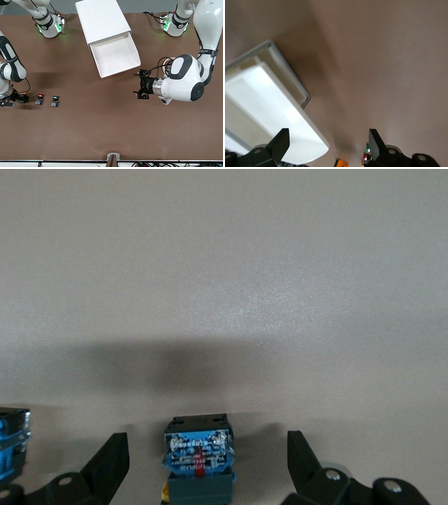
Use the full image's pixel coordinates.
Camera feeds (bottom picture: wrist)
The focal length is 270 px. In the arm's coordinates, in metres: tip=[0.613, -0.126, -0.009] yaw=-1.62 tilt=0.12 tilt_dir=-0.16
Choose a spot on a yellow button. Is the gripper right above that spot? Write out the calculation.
Yellow button: pixel (197, 460)
Going straight down, the gripper lands at: (207, 436)
Error right in the picture ≈ -0.004 m
Error up in the picture ≈ -0.004 m
Picture right, in the arm's axes = (cos(yaw), sin(yaw)) = (cos(-1.62), sin(-1.62)) = (-0.049, -0.999)
Picture up, in the arm's axes = (-sin(yaw), cos(yaw)) = (0.999, -0.049)
Move = error right * picture right + error up * picture up = -0.004 * (-0.049, -0.999) + (-0.004) * (0.999, -0.049) = (-0.004, 0.004) m
Target = tip + move = (0.613, -0.126) + (-0.004, 0.004) = (0.609, -0.122) m
Length of the move = sqrt((-0.004)^2 + 0.004^2) = 0.006 m
Lined up (within 0.02 m)? 0.006 < 0.02, so yes
